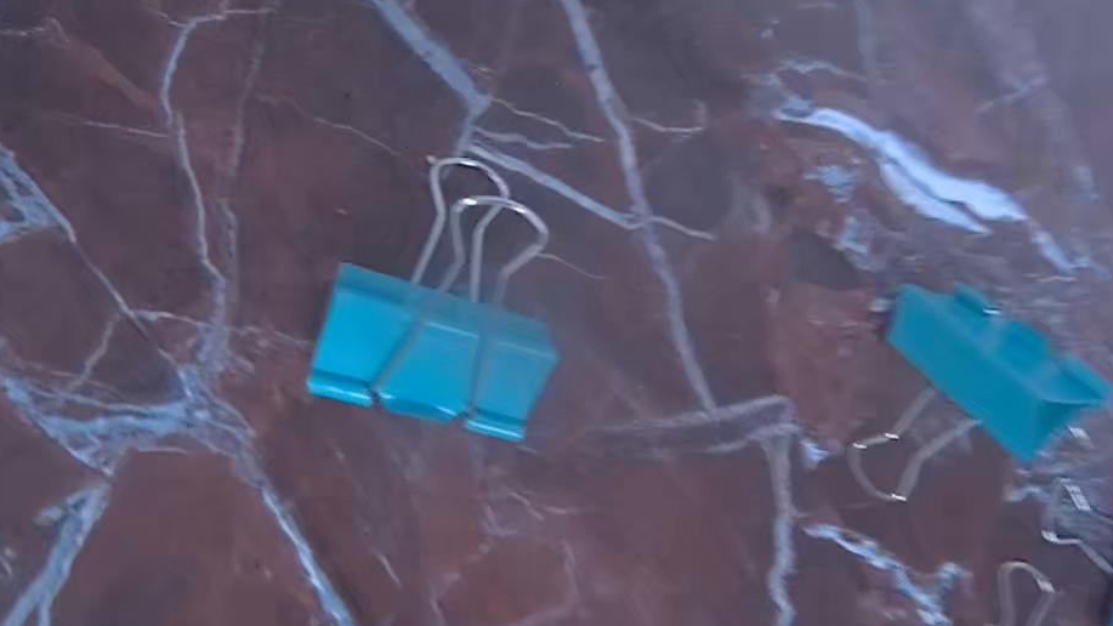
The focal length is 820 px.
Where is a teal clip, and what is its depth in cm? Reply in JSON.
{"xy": [1017, 388], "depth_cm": 20.6}
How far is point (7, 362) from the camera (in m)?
0.165
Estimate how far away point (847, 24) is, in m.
0.260
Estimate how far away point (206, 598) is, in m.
0.171
